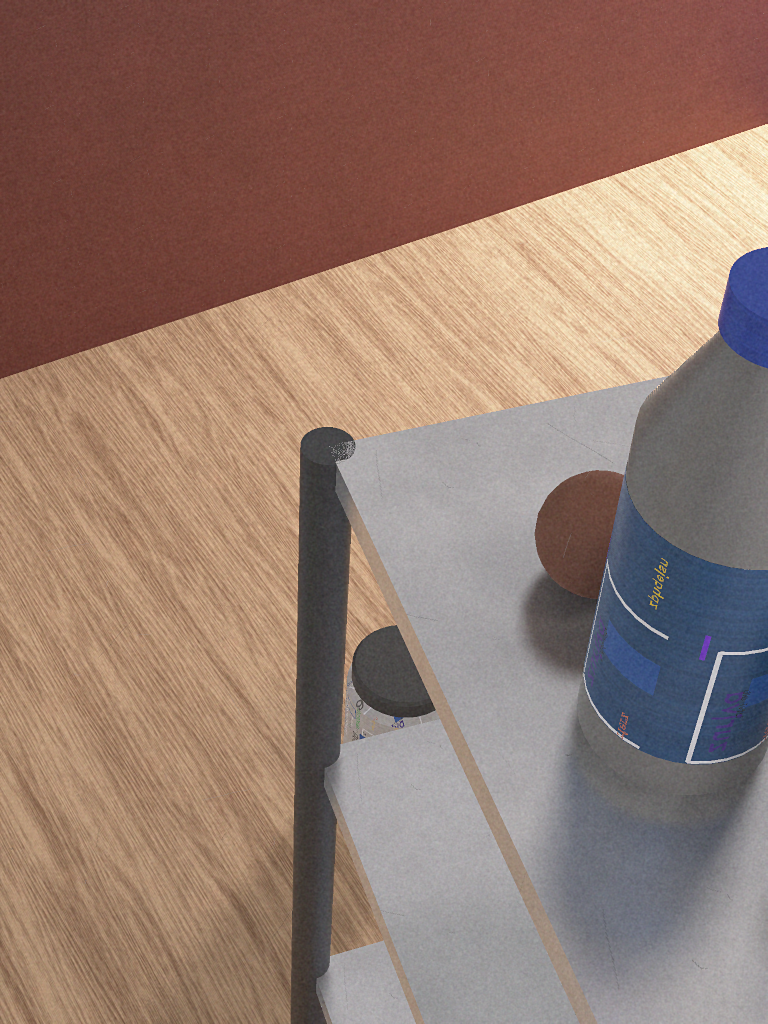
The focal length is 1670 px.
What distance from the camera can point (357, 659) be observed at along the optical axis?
1.051 metres

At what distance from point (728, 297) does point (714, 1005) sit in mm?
183

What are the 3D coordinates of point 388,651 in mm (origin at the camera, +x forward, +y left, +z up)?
(1057, -3, -88)

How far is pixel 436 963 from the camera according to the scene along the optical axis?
62.8 centimetres

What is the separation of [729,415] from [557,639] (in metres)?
0.140

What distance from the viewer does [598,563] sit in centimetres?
50.0

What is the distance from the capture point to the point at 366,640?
106.2 centimetres

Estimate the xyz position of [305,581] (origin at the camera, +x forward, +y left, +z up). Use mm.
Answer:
(608, 29, -25)

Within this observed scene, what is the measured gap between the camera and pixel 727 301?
38.2 cm

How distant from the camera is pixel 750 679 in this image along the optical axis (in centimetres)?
43.9

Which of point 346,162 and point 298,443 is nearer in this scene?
point 298,443

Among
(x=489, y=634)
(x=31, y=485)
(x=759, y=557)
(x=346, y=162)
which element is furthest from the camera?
(x=346, y=162)

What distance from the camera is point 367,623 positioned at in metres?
1.217

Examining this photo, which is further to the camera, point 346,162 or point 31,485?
point 346,162

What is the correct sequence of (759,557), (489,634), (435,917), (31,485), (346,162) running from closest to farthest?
(759,557), (489,634), (435,917), (31,485), (346,162)

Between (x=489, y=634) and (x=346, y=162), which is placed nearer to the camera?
(x=489, y=634)

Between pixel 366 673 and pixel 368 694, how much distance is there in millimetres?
15

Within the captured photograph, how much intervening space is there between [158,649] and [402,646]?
216mm

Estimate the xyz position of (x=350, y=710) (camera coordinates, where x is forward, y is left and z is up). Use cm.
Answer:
(106.3, 2.1, -12.6)

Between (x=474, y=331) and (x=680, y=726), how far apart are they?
1.024 metres

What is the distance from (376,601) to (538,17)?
0.553 meters

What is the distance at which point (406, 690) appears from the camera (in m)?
1.036

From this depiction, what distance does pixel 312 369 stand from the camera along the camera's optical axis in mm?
1409
